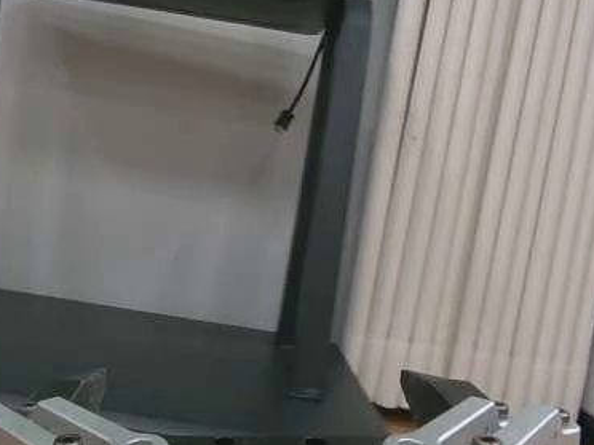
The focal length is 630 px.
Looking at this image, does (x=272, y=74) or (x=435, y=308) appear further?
(x=272, y=74)

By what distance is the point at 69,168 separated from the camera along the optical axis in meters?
0.990

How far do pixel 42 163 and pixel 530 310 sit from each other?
786 millimetres

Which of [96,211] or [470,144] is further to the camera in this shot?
[96,211]

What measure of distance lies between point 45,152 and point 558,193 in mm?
784

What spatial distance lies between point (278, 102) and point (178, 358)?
45.6 cm

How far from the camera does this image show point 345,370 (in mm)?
875

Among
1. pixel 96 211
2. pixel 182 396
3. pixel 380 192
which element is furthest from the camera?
pixel 96 211

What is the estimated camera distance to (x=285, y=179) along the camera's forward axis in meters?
1.042

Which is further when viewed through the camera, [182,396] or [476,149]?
[476,149]

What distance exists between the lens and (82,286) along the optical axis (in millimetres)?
1007

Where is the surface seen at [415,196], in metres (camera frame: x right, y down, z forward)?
(0.166, -0.035, 0.920)

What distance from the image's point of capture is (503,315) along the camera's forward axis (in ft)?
3.111

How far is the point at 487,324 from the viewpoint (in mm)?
947

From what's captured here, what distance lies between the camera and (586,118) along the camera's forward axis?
942 mm

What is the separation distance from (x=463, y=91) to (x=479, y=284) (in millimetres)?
278

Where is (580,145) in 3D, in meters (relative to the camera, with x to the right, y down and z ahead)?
(0.399, -0.108, 0.944)

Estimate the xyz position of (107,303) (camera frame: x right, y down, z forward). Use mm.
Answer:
(-318, 137, 1019)

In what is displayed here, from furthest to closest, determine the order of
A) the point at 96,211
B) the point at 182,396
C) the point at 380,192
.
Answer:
the point at 96,211 → the point at 380,192 → the point at 182,396

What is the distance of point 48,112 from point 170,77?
0.204 meters

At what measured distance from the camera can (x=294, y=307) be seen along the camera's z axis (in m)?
0.912

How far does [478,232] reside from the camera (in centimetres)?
93.8

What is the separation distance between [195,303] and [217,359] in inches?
9.20
